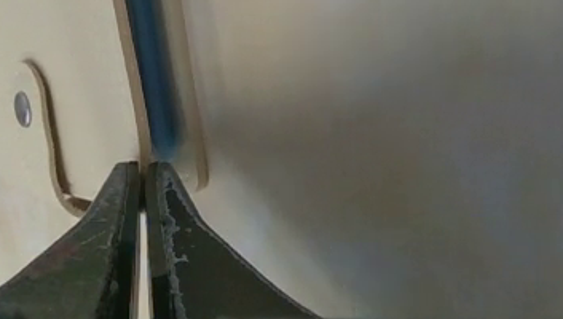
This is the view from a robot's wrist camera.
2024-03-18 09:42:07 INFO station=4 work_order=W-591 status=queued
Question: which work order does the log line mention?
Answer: W-591

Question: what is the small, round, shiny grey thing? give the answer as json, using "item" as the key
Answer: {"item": "metal rivet or screw head"}

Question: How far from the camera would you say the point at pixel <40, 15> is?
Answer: Approximately 0.179 metres.

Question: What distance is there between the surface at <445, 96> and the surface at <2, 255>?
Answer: Best guess: 0.229 metres.

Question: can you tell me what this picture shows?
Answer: a close-up from a robot's gripper, with its dark jaws up against a thin-edged pale piece that has a blue strip beside it, over a plain beige surface.

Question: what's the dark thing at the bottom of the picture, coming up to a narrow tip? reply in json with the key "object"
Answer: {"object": "gripper fingers"}

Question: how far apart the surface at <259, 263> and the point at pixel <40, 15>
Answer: My estimate is 0.090 metres.

